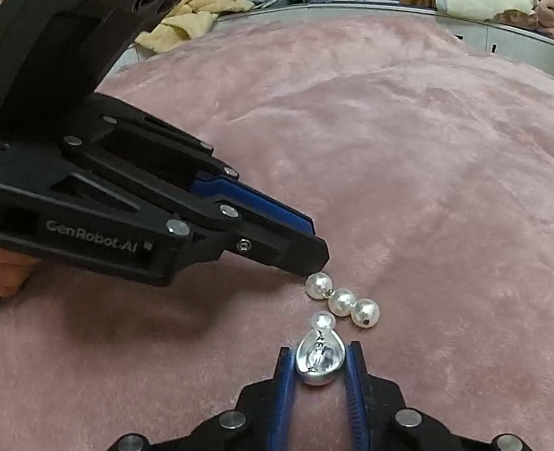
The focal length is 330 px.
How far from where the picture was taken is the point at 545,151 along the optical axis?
20.2 centimetres

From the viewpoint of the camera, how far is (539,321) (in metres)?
0.102

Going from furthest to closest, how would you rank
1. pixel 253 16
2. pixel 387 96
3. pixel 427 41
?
1. pixel 253 16
2. pixel 427 41
3. pixel 387 96

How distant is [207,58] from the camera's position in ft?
1.035

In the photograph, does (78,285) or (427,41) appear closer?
(78,285)

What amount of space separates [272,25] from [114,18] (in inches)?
32.34

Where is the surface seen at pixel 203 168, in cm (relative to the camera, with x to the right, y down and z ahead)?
(-3.3, -2.5, 14.3)

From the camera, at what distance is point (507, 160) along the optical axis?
0.628 feet

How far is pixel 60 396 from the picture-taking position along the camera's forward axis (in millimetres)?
102

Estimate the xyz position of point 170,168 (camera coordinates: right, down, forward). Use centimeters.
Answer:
(-4.7, -2.6, 14.0)

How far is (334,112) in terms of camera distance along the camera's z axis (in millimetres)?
233

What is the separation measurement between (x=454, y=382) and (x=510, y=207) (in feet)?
0.378

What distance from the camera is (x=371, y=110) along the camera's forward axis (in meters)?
0.233

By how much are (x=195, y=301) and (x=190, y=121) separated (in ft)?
0.568

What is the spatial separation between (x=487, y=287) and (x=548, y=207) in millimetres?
89

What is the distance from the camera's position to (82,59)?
9.0 cm

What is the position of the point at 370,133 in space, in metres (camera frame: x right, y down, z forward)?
(0.060, -0.062, 0.209)

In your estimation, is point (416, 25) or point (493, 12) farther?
point (493, 12)

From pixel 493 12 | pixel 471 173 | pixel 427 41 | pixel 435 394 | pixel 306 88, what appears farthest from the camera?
pixel 493 12

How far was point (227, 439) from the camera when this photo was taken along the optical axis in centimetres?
6.6

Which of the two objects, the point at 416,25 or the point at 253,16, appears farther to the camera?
the point at 253,16

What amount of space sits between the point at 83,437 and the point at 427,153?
0.777ft

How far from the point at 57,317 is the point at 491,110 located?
0.356m
